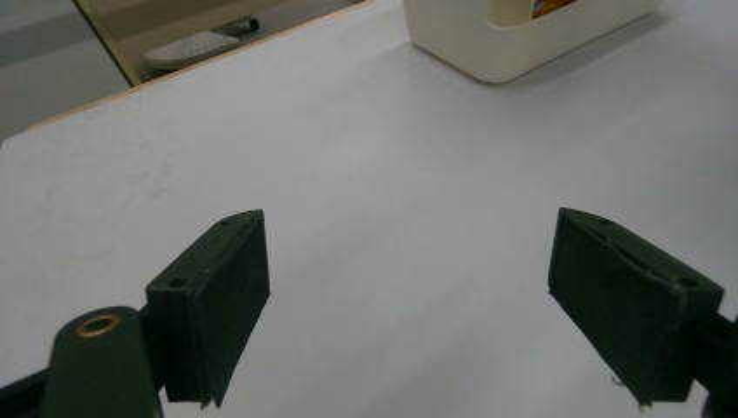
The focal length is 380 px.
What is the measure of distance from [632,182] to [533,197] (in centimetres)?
5.8

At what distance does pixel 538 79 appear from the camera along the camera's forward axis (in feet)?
0.99

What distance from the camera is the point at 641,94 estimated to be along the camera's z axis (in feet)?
0.89

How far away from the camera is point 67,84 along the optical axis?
3.675 feet

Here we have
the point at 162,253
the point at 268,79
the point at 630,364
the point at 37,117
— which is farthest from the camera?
the point at 37,117

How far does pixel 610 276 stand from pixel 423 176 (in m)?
0.17

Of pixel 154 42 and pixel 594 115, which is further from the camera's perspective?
pixel 154 42

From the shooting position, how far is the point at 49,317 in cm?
21.1

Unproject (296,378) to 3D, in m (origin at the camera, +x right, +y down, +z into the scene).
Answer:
(-0.033, 0.076, 0.170)

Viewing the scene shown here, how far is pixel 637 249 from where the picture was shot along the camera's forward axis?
76mm

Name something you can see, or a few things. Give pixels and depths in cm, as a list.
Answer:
- white bin (512,35): 26.4 cm

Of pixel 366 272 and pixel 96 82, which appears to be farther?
pixel 96 82

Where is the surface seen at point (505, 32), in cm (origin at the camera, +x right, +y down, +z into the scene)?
(9.4, -12.3, 26.1)

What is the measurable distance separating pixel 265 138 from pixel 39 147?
21.8 cm

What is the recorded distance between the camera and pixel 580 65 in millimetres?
307

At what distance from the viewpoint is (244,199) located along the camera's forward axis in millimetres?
255

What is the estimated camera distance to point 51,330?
20.6 centimetres

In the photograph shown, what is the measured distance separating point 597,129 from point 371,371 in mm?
215
